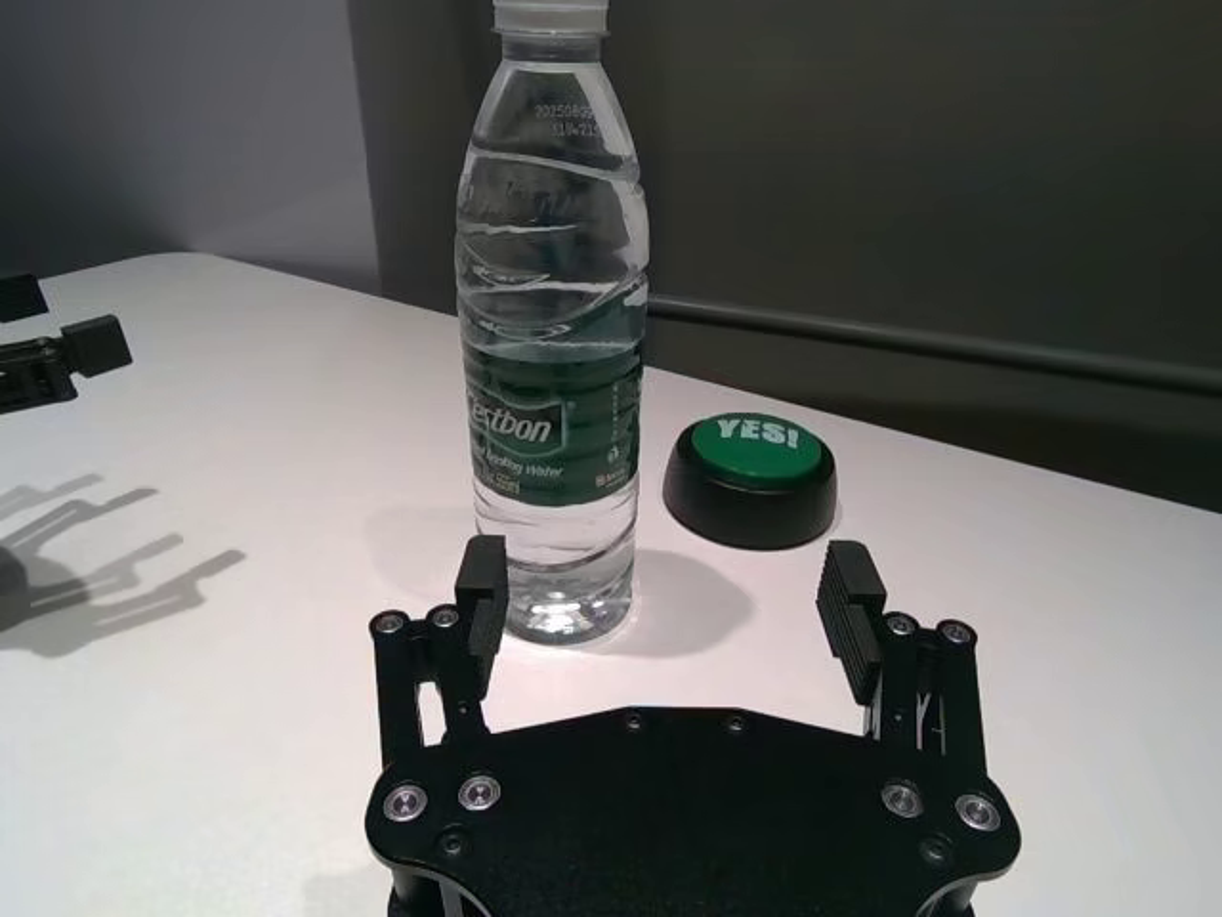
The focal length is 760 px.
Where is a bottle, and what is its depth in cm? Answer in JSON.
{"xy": [554, 224], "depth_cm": 21.3}
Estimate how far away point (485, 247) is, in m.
0.218
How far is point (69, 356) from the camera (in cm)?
27.0
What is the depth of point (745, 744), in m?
0.110
